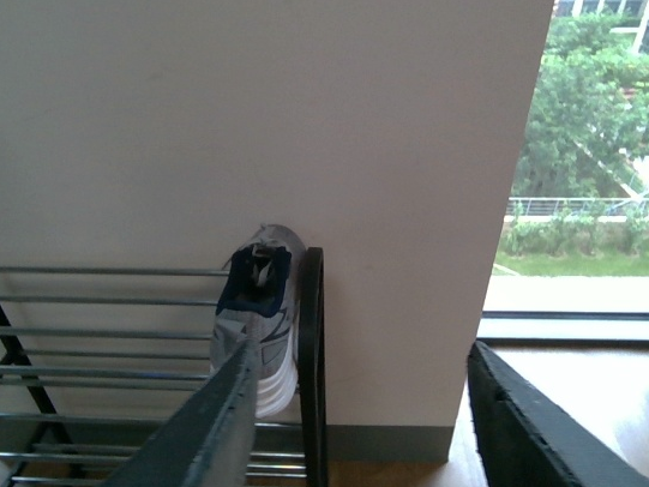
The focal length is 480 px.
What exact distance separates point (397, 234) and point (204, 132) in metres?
0.27

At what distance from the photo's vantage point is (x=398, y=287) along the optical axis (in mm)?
668

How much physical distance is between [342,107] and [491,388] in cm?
47.7

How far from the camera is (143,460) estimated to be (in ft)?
0.21

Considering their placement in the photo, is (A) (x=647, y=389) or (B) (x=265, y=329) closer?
(B) (x=265, y=329)

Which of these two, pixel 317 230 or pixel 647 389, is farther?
pixel 647 389

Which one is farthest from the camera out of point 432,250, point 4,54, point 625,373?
point 625,373

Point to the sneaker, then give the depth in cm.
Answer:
(262, 316), 39.6 cm

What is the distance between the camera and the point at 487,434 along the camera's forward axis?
9.3cm

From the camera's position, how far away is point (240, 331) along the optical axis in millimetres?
380

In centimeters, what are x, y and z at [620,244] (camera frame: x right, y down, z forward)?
(71.4, 0.1, 114.3)

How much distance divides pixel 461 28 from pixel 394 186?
0.613ft

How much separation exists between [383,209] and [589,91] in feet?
2.00

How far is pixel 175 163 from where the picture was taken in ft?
1.88

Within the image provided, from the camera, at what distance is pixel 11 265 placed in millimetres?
663

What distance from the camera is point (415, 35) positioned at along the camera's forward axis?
1.602 ft

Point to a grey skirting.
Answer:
(384, 444)

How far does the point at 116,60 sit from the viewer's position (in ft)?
1.67

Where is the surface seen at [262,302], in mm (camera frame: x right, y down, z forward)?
(-54, 52, 414)
